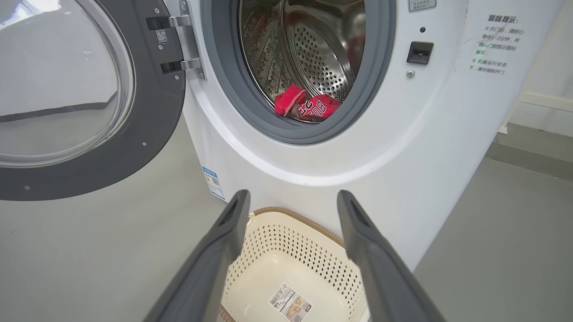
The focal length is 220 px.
Question: Okay, the spot at [135, 218] versus the spot at [518, 308]: which one's closer to the camera?
Answer: The spot at [518, 308].

Question: The spot at [135, 218] is how far from the spot at [363, 108]? Roughly is fine.
Answer: ~30 inches.

Question: Calculate the distance from the spot at [389, 106] to the spot at [220, 155]. Roughly is fine.
Answer: ~16 inches.

Question: depth from camera for the spot at [389, 106]
Roughly is fine.
Answer: ~11 inches.

